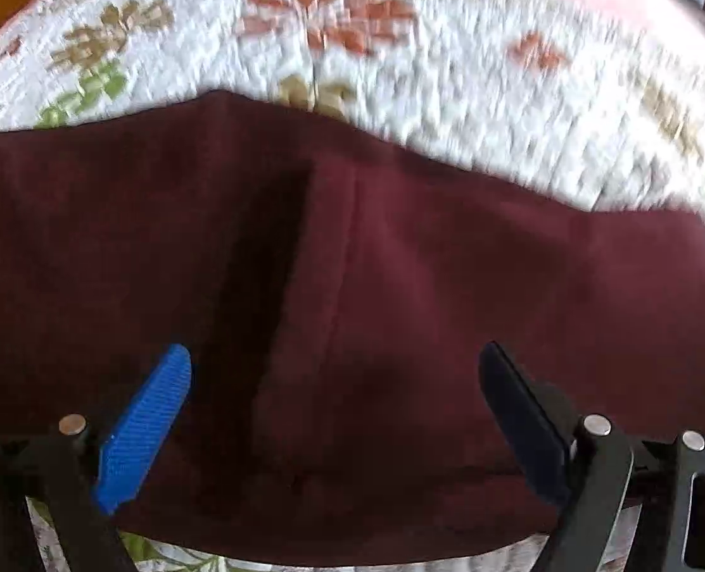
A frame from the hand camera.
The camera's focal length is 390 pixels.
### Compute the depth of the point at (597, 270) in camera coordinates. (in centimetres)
The point at (597, 270) sits about 19.2 centimetres away.

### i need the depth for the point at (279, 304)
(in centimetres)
That's 16.0 centimetres.

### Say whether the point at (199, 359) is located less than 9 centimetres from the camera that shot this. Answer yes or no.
No

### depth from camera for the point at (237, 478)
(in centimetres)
Close to 13.3 centimetres.

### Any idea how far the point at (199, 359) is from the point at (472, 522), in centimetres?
Around 13.1 centimetres.

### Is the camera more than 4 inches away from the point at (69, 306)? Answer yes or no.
Yes

